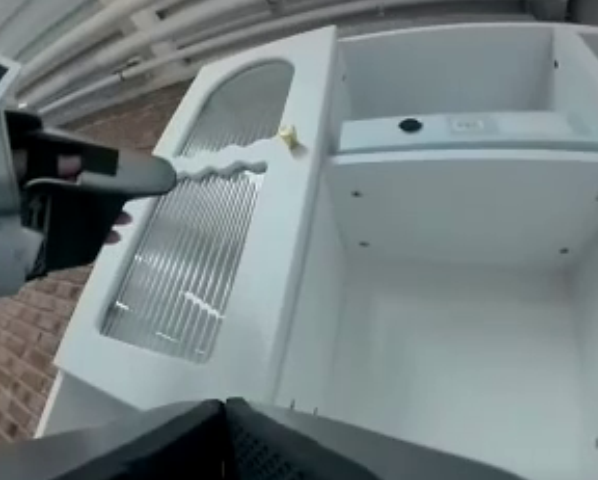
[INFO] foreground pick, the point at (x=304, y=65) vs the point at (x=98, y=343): the point at (x=98, y=343)
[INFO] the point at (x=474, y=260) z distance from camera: 50.4 centimeters
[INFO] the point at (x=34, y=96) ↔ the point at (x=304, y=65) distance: 208.3 centimeters
